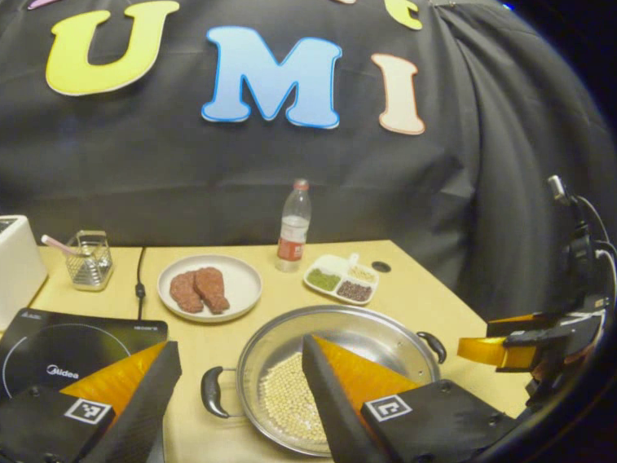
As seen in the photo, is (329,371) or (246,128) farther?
(246,128)

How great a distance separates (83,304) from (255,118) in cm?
62.8

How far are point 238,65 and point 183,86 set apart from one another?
14.6cm

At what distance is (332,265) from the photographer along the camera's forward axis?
0.661m

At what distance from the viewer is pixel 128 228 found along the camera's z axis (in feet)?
1.869

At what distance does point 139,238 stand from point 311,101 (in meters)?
0.632

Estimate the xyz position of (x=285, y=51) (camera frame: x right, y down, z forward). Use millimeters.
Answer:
(-16, -521, 522)

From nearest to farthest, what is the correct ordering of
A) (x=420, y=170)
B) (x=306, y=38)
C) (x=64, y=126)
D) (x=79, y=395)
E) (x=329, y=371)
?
1. (x=79, y=395)
2. (x=329, y=371)
3. (x=64, y=126)
4. (x=306, y=38)
5. (x=420, y=170)

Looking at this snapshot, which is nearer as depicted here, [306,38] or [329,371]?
[329,371]

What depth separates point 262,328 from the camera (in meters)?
0.353

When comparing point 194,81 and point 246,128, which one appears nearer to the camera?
point 194,81

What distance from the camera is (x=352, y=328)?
1.349ft

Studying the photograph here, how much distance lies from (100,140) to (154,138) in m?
0.138

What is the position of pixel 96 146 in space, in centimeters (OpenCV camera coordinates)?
(-48.4, -24.0, 43.4)

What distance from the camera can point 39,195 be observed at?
0.396 meters

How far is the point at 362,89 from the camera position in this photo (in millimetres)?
656

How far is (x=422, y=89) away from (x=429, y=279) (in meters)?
0.709

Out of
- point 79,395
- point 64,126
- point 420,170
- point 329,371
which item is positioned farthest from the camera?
point 420,170

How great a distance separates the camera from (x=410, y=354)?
0.357 meters

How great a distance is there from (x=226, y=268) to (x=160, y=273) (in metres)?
0.156

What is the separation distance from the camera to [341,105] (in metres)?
0.655

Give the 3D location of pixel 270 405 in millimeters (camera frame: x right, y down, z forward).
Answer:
(-30, 260, 271)

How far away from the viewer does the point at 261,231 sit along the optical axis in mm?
747
